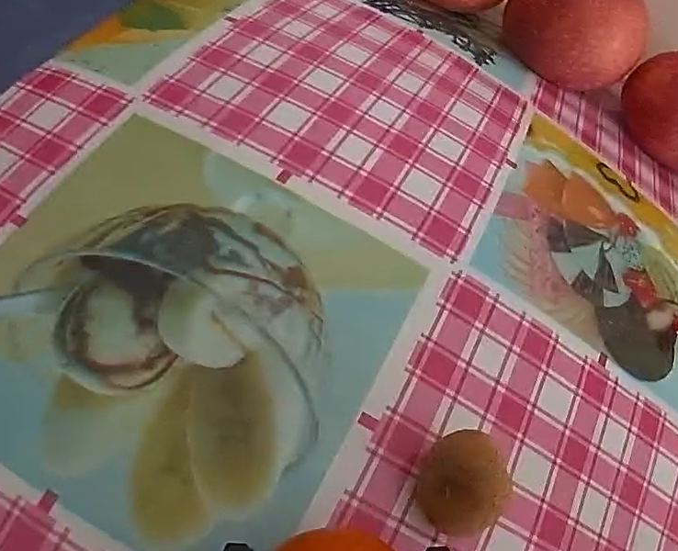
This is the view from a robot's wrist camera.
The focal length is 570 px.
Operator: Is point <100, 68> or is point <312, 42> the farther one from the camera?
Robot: Point <312, 42>
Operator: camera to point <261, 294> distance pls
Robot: 15.7 cm
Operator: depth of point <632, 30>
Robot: 25.1 cm
